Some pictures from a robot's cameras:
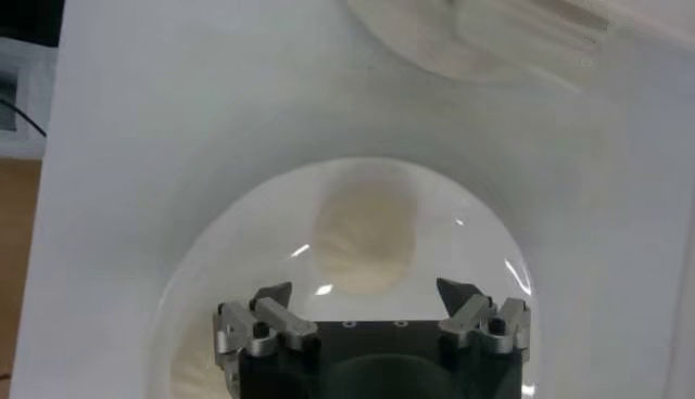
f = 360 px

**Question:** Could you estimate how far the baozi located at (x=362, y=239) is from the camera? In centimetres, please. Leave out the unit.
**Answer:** 28.4

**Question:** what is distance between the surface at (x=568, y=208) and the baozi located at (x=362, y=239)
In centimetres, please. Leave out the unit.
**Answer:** 20.4

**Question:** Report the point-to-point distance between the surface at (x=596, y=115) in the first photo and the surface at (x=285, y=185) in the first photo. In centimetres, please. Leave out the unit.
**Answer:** 29.9

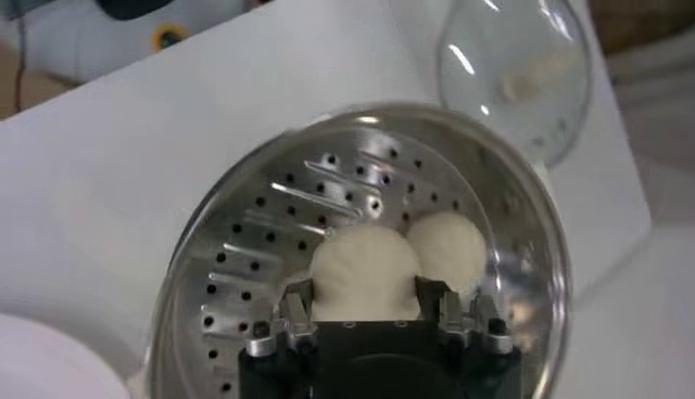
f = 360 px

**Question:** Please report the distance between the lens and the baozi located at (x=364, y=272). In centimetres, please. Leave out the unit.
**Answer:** 22.2

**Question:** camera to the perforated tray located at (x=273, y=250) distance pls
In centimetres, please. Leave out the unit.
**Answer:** 25.9

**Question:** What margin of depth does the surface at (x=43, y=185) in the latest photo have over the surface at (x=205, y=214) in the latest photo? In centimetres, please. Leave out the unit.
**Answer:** 11.1

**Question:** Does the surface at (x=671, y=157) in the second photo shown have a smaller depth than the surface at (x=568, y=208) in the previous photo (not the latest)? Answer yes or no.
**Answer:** no

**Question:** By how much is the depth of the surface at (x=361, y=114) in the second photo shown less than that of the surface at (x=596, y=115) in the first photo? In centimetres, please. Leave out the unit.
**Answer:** 11.6

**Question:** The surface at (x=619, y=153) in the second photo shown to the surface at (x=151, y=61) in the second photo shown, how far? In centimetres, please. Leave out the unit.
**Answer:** 68.4

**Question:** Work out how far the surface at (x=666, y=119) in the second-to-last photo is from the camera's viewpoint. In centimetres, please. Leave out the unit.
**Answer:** 35.5

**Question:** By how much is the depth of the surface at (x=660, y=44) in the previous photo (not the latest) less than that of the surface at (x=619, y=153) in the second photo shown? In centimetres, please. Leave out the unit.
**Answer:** 23.9

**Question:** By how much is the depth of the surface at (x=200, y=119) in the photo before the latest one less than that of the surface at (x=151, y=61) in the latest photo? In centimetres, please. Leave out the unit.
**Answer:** 9.6

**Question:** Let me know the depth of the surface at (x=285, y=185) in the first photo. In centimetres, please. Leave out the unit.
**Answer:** 25.7

